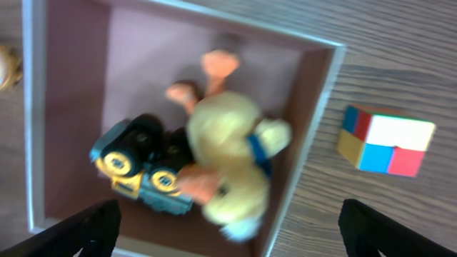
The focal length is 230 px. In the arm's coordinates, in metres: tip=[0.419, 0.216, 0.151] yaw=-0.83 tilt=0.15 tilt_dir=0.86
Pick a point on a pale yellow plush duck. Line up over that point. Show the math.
Pale yellow plush duck: at (229, 157)
Spot straight below the gripper: (229, 138)
Gap right in the image ≈ 0.001 m
Gap up in the image ≈ -0.013 m
Image right, in the arm's axes = (cos(yaw), sin(yaw)) = (cos(-0.83), sin(-0.83)) = (0.675, -0.738)
Image up, in the arm's axes = (-sin(yaw), cos(yaw)) = (0.738, 0.675)
Move = gap right × image right + gap up × image up = 0.001 × (0.675, -0.738) + (-0.013) × (0.738, 0.675) = (-0.009, -0.010) m
Goal = tip + move = (0.419, 0.216) + (-0.009, -0.010) = (0.410, 0.206) m
Distance to move = √((-0.009)² + (-0.010)²) = 0.013 m
Lined up already (within 0.02 m)? 0.013 < 0.02, so yes
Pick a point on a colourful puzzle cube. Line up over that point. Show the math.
Colourful puzzle cube: at (385, 140)
Spot straight below the gripper: (229, 138)
Gap right in the image ≈ 0.129 m
Gap up in the image ≈ -0.003 m
Image right, in the arm's axes = (cos(yaw), sin(yaw)) = (cos(-0.83), sin(-0.83)) = (0.675, -0.738)
Image up, in the arm's axes = (-sin(yaw), cos(yaw)) = (0.738, 0.675)
Move = gap right × image right + gap up × image up = 0.129 × (0.675, -0.738) + (-0.003) × (0.738, 0.675) = (0.085, -0.097) m
Goal = tip + move = (0.419, 0.216) + (0.085, -0.097) = (0.504, 0.119) m
Distance to move = √(0.085² + (-0.097)²) = 0.129 m
Lined up already (within 0.02 m)? 0.129 ≥ 0.02, so no
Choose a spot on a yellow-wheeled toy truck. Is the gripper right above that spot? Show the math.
Yellow-wheeled toy truck: at (140, 168)
Spot straight below the gripper: (229, 138)
Gap right in the image ≈ -0.077 m
Gap up in the image ≈ -0.029 m
Image right, in the arm's axes = (cos(yaw), sin(yaw)) = (cos(-0.83), sin(-0.83)) = (0.675, -0.738)
Image up, in the arm's axes = (-sin(yaw), cos(yaw)) = (0.738, 0.675)
Move = gap right × image right + gap up × image up = -0.077 × (0.675, -0.738) + (-0.029) × (0.738, 0.675) = (-0.073, 0.037) m
Goal = tip + move = (0.419, 0.216) + (-0.073, 0.037) = (0.346, 0.253) m
Distance to move = √((-0.073)² + 0.037²) = 0.082 m
Lined up (within 0.02 m)? 0.082 ≥ 0.02, so no
